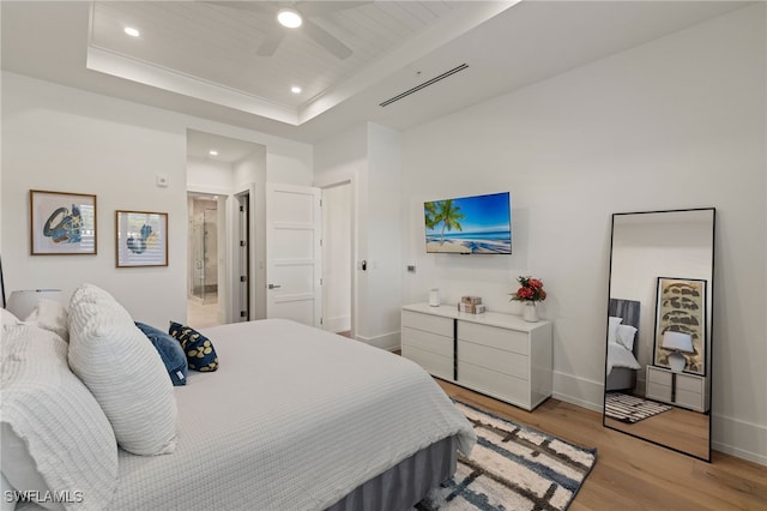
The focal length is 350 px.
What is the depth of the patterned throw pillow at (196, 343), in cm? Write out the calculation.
Edge pixels: (176, 322), (205, 372)
Actual span ~ 29.2 cm
Apparent span = sqrt((205 - 176)**2 + (372 - 322)**2) = 58 px
Distance = focal length * actual span / apparent span = 350 * 29.2 / 58 = 176.2 cm
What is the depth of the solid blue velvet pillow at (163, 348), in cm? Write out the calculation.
Edge pixels: (145, 323), (184, 385)
Actual span ~ 32.8 cm
Apparent span = sqrt((184 - 145)**2 + (385 - 323)**2) = 73 px
Distance = focal length * actual span / apparent span = 350 * 32.8 / 73 = 157.3 cm
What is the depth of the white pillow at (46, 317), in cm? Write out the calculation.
Edge pixels: (25, 318), (68, 338)
Actual span ~ 20.3 cm
Apparent span = sqrt((68 - 25)**2 + (338 - 318)**2) = 47 px
Distance = focal length * actual span / apparent span = 350 * 20.3 / 47 = 151.2 cm
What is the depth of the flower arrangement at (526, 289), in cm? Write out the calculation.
Edge pixels: (510, 294), (546, 294)
Actual span ~ 31.2 cm
Apparent span = 546 - 510 = 36 px
Distance = focal length * actual span / apparent span = 350 * 31.2 / 36 = 303.3 cm
